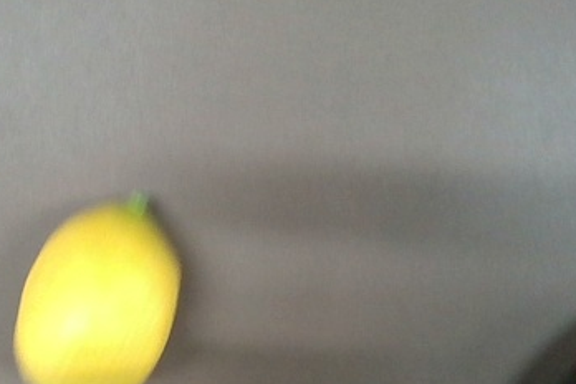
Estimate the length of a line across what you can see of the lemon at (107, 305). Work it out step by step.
True size ≈ 6.1 cm
Opposite edges: (25, 280), (172, 326)
Apparent size = sqrt((172 - 25)^2 + (326 - 280)^2) = 154 px
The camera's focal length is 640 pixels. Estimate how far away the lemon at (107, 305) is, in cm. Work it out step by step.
Depth = focal length * true size / apparent size = 640 * 6.1 / 154 = 25.4 cm
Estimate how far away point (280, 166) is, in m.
0.292
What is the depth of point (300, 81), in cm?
28.4
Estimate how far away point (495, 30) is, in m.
0.279
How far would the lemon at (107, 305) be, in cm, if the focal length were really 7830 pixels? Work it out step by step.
Depth = focal length * true size / apparent size = 7830 * 6.1 / 154 = 310.1 cm
